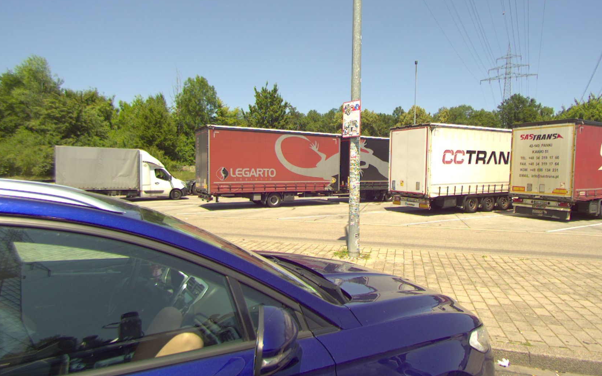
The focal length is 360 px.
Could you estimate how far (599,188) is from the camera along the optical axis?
15359 mm

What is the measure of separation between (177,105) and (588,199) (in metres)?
38.4

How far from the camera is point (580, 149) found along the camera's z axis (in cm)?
1435

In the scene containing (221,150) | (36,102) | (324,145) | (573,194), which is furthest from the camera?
(36,102)

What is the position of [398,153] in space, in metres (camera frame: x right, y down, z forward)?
(4.73, -1.60, 17.21)

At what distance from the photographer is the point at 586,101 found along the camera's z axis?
123 feet

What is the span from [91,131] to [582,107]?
52.1m

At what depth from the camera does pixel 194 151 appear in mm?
19435

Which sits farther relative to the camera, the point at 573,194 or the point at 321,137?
the point at 321,137

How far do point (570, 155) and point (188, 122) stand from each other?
36683 mm

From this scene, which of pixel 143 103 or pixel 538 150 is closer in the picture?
pixel 538 150

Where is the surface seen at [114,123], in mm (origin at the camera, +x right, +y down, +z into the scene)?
(-22328, -7415, 43411)

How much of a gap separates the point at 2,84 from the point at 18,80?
29.8 feet

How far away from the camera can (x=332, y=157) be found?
2091cm

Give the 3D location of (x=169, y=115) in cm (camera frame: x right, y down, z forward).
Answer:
(-1661, -880, 4548)

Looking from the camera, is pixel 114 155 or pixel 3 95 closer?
pixel 114 155

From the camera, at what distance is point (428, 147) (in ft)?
51.6

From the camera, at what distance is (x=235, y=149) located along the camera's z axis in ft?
59.1

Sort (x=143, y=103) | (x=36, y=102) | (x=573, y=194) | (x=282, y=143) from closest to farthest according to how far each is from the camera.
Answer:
(x=573, y=194) → (x=282, y=143) → (x=143, y=103) → (x=36, y=102)

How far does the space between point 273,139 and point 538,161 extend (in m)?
12.3

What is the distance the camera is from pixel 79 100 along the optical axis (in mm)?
37491

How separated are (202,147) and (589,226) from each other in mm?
16340

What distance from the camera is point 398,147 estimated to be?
1721 cm
